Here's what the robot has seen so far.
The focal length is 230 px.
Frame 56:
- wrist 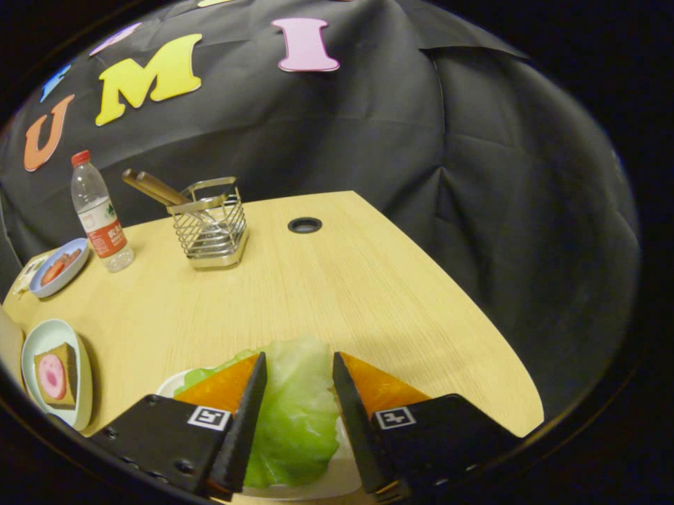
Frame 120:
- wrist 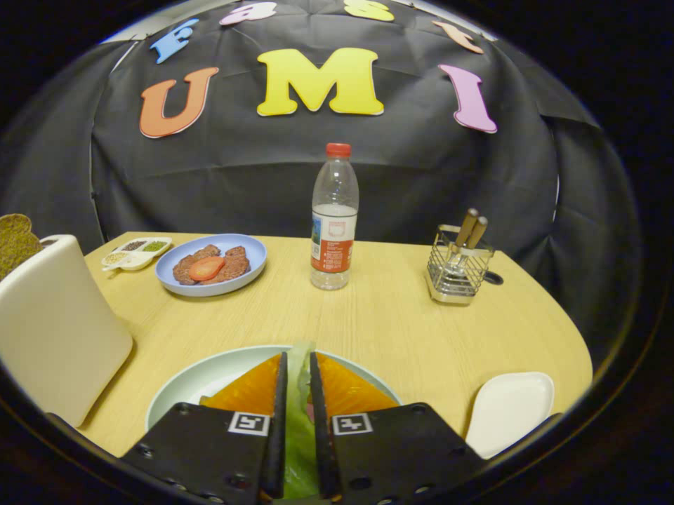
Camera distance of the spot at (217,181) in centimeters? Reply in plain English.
The distance between the lens and the spot at (217,181) is 57.3 centimetres.

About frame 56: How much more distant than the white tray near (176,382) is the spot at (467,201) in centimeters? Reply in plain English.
From the viewpoint, the spot at (467,201) is farther than the white tray near (176,382) by approximately 48.8 centimetres.

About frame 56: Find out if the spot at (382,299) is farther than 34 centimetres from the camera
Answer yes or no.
no

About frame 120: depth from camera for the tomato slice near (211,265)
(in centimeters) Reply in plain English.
The z-distance from the camera to the tomato slice near (211,265) is 33.8 centimetres.

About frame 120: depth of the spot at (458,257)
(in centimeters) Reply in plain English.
Along the camera's viewing axis, the spot at (458,257) is 33.3 centimetres out.

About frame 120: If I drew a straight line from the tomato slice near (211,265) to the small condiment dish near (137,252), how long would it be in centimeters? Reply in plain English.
The distance of the tomato slice near (211,265) from the small condiment dish near (137,252) is about 24.6 centimetres.

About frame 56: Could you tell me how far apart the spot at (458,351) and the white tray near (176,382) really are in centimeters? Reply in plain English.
The distance from the spot at (458,351) to the white tray near (176,382) is 23.0 centimetres.

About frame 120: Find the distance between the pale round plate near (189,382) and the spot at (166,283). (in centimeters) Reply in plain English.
Between the pale round plate near (189,382) and the spot at (166,283), the distance is 20.7 centimetres.

